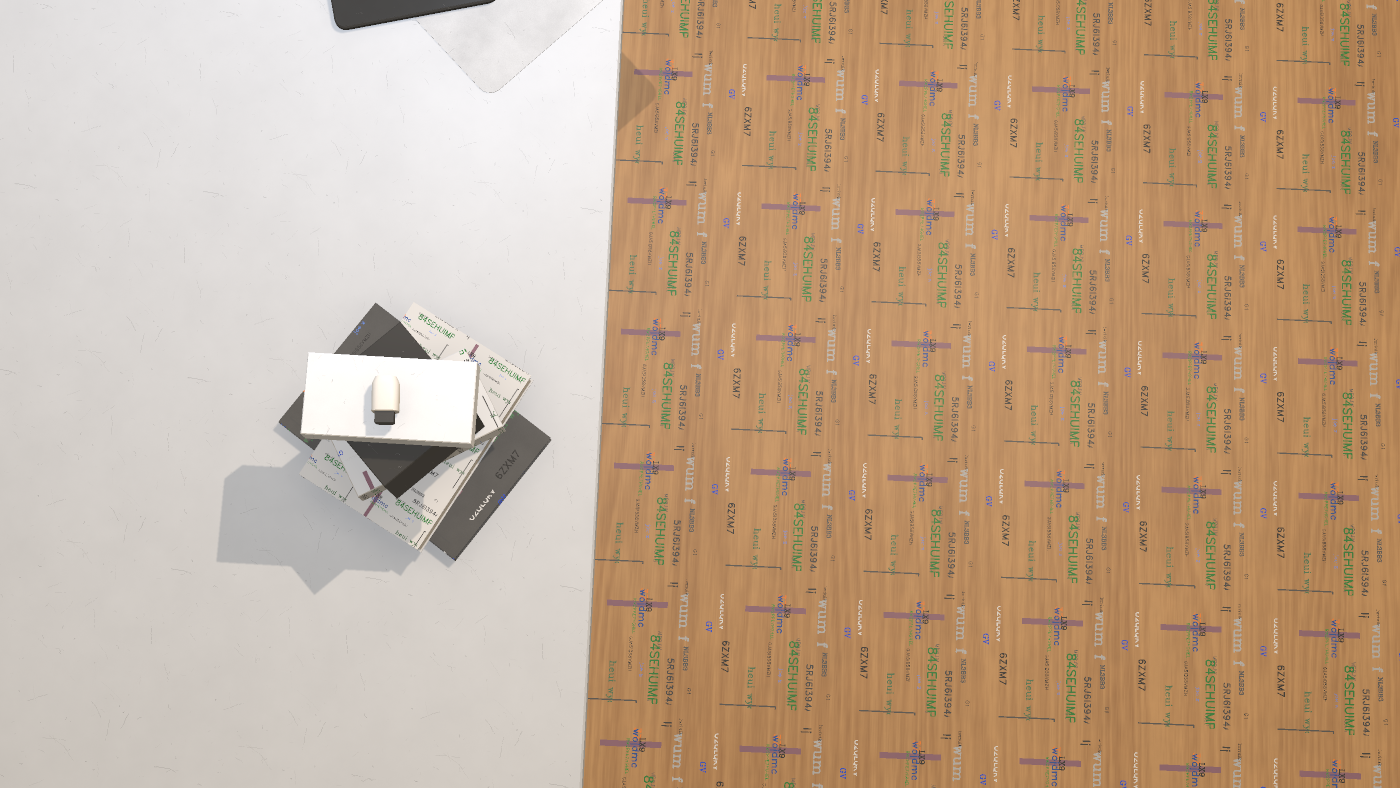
1. Hey, which is nearer the camera, the point at [443, 515] or the point at [681, 391]? Tell me briefly.
The point at [443, 515] is nearer.
2. Pick the farther one: the point at [906, 222] or the point at [476, 746]. Tell me briefly.
The point at [906, 222] is more distant.
3. Which one is less deep in the scene, the plug at [385, 399] or the point at [617, 246]? Tell me briefly.
It's the plug at [385, 399].
4. Estimate the camera's range to the point at [265, 172]. [meters] Tell me briefly.
It's 2.1 m away.
5. The plug at [385, 399] is how far from the point at [681, 391] in meters? Tell me briefly.
Just about 1.0 m.
